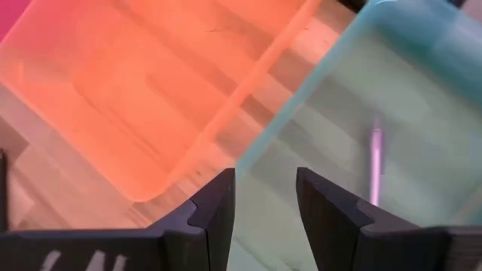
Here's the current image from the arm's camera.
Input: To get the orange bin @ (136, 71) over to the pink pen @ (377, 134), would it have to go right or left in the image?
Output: right
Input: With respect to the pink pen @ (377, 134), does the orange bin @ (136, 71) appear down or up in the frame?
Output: up
